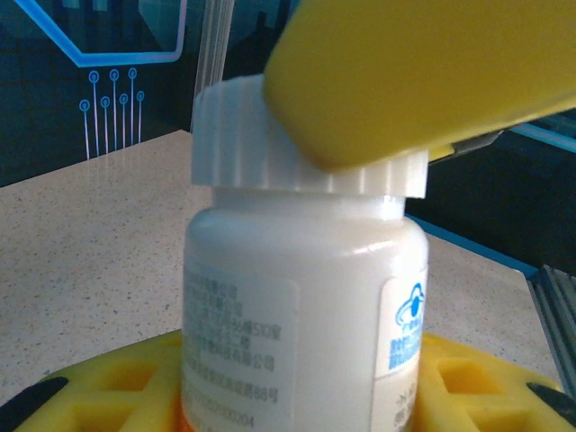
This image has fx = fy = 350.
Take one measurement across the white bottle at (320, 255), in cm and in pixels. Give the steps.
Physical size ≈ 4.4 cm
Edge pixels: (185, 252), (427, 258)
Size in pixels = sqrt((427 - 185)^2 + (258 - 252)^2) = 242 px
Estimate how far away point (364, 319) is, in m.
0.056
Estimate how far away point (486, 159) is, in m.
0.605
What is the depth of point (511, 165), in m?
0.594
